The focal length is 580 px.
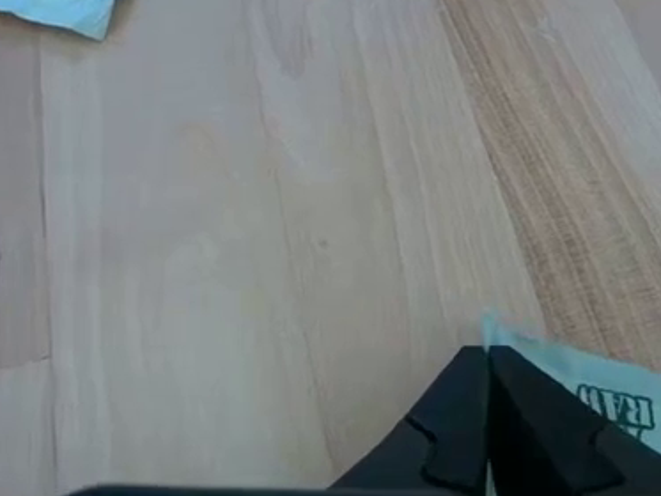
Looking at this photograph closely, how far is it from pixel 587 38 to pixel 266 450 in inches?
4.65

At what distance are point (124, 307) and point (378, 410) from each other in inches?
2.00

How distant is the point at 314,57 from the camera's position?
0.136 m

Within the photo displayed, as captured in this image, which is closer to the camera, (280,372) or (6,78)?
(280,372)

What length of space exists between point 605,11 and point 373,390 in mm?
109

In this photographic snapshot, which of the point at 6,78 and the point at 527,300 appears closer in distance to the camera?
the point at 527,300

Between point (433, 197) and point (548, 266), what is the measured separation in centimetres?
2.8

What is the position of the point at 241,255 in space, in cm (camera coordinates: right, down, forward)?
(-1.7, 0.2, 11.6)

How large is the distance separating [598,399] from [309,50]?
9.9 centimetres

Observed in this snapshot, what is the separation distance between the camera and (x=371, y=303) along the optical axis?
4.36 inches

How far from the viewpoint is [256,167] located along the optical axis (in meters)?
0.124

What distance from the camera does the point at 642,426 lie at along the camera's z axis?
94mm

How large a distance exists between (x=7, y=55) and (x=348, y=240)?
0.290 ft

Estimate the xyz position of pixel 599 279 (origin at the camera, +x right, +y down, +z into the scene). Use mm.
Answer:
(54, 6, 109)

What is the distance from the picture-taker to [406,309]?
0.110m

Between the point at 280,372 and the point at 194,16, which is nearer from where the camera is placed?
the point at 280,372

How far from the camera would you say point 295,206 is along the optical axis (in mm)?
120

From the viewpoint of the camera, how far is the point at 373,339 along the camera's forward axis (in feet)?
0.354

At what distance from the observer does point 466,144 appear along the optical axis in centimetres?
12.4

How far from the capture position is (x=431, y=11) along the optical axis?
13.9 cm

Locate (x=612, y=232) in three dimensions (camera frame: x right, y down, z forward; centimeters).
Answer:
(5.9, -0.3, 11.3)
